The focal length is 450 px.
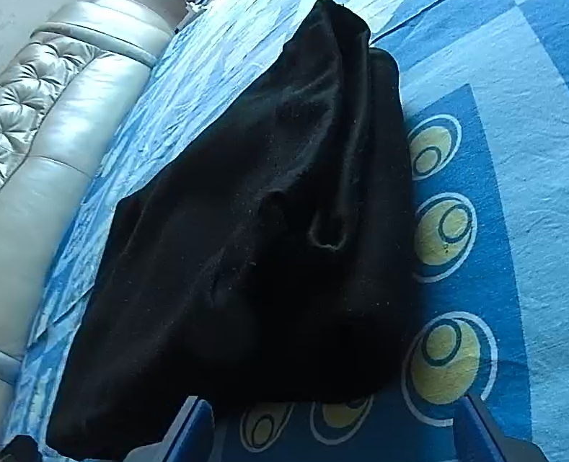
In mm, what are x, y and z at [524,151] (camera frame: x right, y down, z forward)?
(89, -33, 147)

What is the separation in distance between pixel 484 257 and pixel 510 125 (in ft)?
0.20

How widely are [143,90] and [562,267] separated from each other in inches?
67.10

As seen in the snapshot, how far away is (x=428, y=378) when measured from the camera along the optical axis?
0.13 meters

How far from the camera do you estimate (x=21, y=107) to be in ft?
4.37

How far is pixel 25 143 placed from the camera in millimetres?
1282

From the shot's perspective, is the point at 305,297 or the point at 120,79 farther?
the point at 120,79

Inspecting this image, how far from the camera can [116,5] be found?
1.66 metres

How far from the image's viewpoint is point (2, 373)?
93.6 cm

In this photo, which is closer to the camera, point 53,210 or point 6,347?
point 6,347

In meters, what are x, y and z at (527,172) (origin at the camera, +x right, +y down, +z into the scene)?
(0.086, -0.024, 0.141)

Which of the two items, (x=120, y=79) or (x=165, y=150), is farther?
(x=120, y=79)

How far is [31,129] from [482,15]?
1.49 metres

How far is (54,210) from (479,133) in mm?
1325

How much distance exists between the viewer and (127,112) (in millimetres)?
1515

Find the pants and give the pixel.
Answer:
(258, 224)

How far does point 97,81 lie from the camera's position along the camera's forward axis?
149.6cm

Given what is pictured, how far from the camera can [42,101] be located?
1.38m
